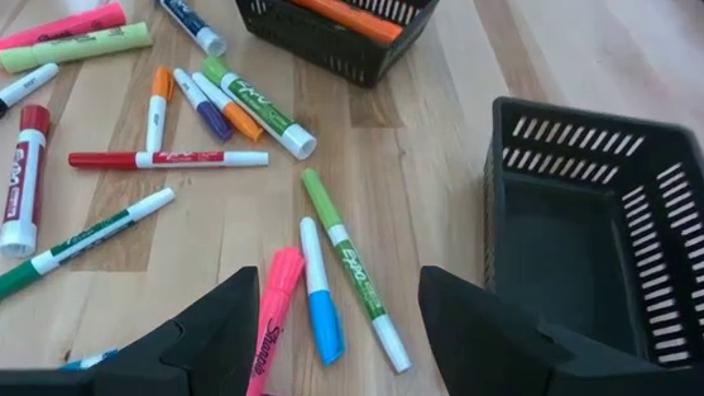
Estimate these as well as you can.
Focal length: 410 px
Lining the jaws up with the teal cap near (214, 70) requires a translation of 7.9 centimeters left and 4.6 centimeters up.
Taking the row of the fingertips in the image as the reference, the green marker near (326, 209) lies above it.
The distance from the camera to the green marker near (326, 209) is 25.8 centimeters.
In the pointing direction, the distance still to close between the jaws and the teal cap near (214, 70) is 24.0 centimeters.
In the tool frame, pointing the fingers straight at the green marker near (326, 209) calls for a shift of 0.5 centimeters right and 3.4 centimeters down.
